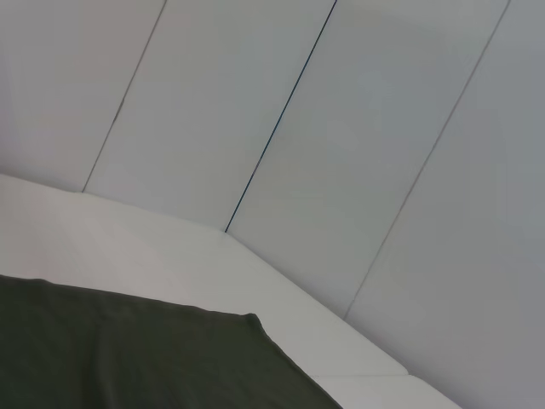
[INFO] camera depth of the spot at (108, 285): 65 cm.
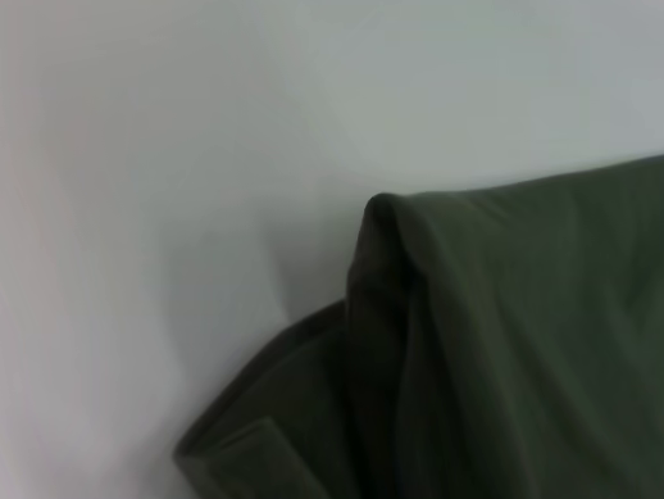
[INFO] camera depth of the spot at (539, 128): 36 cm.
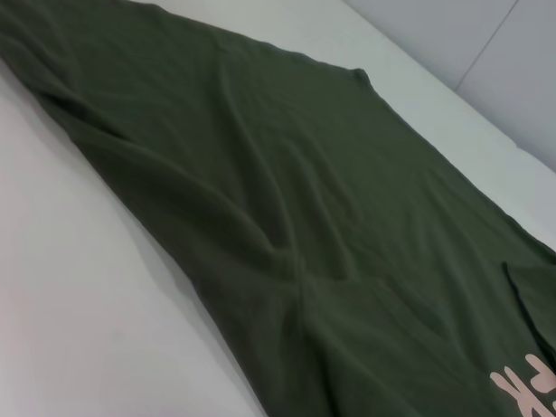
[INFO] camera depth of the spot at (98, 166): 33 cm.
